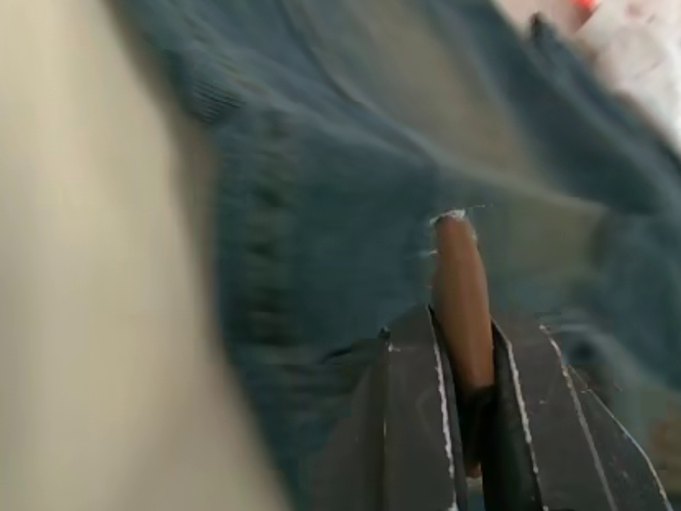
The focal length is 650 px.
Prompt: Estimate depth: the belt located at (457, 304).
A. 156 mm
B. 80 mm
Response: B

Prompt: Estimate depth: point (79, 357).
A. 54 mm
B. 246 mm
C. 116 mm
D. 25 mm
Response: C

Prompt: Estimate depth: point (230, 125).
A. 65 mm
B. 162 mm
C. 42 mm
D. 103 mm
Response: B

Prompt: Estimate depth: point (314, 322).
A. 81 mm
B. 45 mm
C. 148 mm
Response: C

